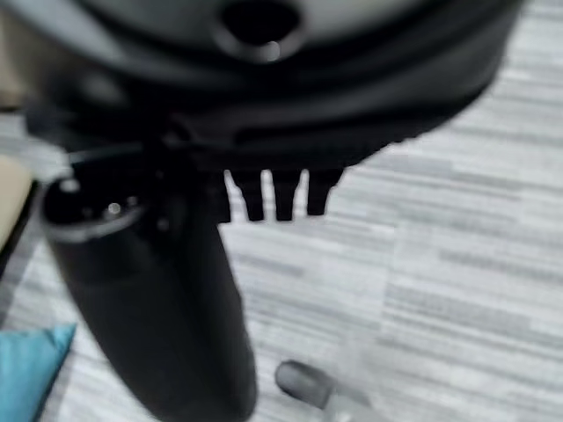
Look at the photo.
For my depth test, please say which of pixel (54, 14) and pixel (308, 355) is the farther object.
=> pixel (308, 355)
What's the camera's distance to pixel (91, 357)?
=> approximately 0.626 m
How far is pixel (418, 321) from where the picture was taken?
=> approximately 0.555 m
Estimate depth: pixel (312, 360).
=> approximately 0.551 m
